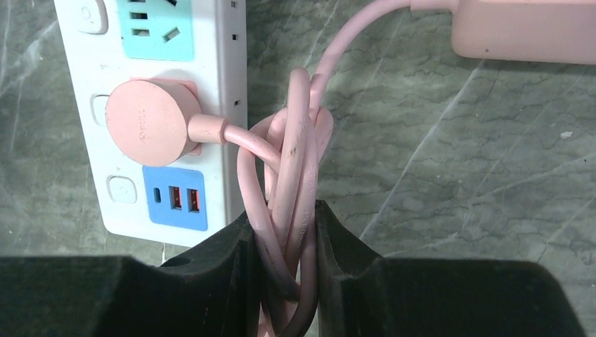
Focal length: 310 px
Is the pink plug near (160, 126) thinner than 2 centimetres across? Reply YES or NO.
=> NO
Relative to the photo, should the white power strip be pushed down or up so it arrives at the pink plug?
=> Down
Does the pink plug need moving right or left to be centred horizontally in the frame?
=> Right
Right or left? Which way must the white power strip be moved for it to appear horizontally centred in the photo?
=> Right
